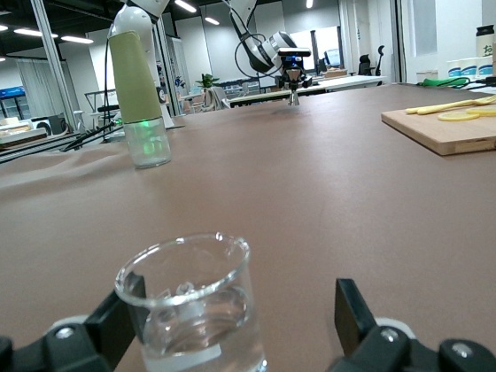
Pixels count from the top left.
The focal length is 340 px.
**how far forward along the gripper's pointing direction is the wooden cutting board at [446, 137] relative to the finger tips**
27 cm

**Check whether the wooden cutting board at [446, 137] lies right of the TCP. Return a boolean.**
true

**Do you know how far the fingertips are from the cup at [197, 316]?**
4 cm

